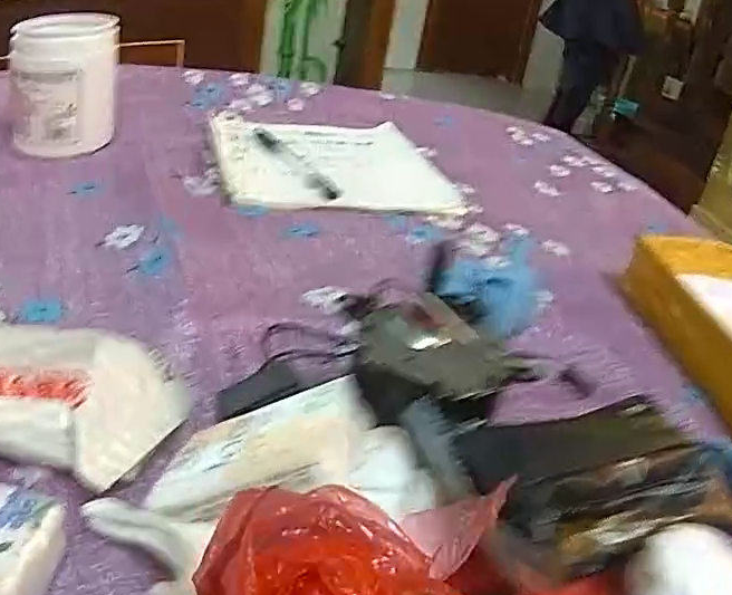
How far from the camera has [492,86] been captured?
4.964m

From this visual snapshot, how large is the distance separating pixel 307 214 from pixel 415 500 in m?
0.292

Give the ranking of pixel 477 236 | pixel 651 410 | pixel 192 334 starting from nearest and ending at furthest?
pixel 651 410
pixel 192 334
pixel 477 236

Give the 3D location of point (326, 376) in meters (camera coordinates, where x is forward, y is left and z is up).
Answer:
(0.301, 0.017, -0.035)

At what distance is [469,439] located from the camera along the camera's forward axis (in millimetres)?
196

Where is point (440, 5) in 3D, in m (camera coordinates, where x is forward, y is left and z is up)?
(4.802, -0.549, 2.218)

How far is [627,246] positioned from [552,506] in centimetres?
40.7

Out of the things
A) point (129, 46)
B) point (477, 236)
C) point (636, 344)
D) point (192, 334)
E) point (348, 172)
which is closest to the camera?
point (192, 334)

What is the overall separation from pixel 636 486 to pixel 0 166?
1.604 feet

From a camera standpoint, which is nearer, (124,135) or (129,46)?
(124,135)

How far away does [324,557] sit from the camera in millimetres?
95

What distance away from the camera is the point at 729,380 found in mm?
337

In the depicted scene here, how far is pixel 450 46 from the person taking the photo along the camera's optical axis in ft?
16.377

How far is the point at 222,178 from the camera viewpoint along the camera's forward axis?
48.2 centimetres

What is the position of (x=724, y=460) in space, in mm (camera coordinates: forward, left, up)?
(257, -153, -61)

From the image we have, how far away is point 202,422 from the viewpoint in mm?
261

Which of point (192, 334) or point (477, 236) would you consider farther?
point (477, 236)

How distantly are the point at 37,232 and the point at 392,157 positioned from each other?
0.992 ft

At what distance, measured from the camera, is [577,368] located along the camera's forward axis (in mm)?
348

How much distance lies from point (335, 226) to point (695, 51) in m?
3.702

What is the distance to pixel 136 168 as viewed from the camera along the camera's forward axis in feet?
1.610

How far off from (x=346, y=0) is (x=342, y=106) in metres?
0.827

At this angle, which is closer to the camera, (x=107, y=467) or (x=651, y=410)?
(x=107, y=467)
